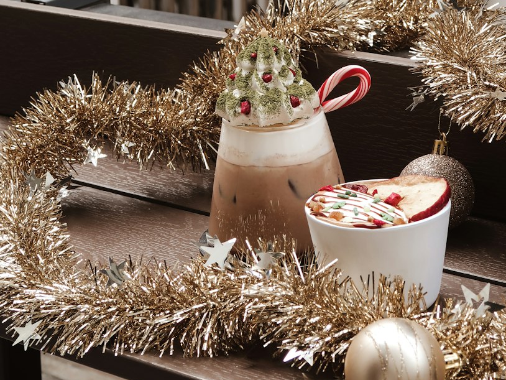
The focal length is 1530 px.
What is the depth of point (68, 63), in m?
1.476
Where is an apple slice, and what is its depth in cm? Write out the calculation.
Location: (414, 194)
Edge pixels: (369, 190), (448, 198)
Span in the image = sqrt((448 - 369)^2 + (198 - 190)^2) = 79 px
Actual span ≈ 5.6 cm
Depth = focal length * actual span / span in the image = 1530 * 5.6 / 79 = 108.5 cm
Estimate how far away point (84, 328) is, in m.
1.019
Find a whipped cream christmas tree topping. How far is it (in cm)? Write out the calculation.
Location: (266, 88)
Edge pixels: (218, 97), (307, 80)
Span in the image = sqrt((307 - 218)^2 + (97 - 80)^2) = 91 px
Actual span ≈ 6.6 cm
Depth = focal length * actual span / span in the image = 1530 * 6.6 / 91 = 111.0 cm
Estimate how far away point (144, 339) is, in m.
1.011
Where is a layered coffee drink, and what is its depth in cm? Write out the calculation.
Location: (270, 149)
Edge pixels: (266, 240), (275, 39)
Span in the image = sqrt((275 - 266)^2 + (240 - 39)^2) = 201 px
Actual span ≈ 14.8 cm
Depth = focal length * actual span / span in the image = 1530 * 14.8 / 201 = 112.7 cm
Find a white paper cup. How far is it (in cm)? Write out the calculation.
Location: (386, 250)
Edge pixels: (312, 241), (442, 256)
Span in the image = sqrt((442 - 312)^2 + (256 - 241)^2) = 131 px
Actual span ≈ 8.9 cm
Depth = focal length * actual span / span in the image = 1530 * 8.9 / 131 = 103.9 cm
